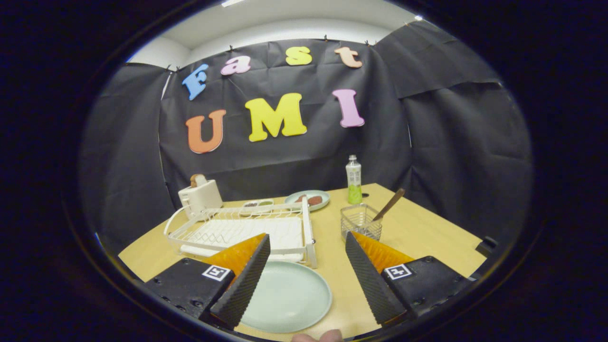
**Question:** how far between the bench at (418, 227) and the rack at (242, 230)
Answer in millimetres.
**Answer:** Around 562 millimetres, point to point.

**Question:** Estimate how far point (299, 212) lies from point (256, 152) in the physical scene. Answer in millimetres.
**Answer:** Somewhere around 517 millimetres.

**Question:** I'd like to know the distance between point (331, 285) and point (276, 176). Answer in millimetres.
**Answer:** They're about 768 millimetres apart.

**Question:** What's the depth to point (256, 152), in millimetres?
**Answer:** Close to 876 millimetres.

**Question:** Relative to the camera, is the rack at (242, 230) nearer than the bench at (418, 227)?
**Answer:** no

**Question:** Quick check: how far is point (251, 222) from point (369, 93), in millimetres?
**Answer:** It's about 1127 millimetres.

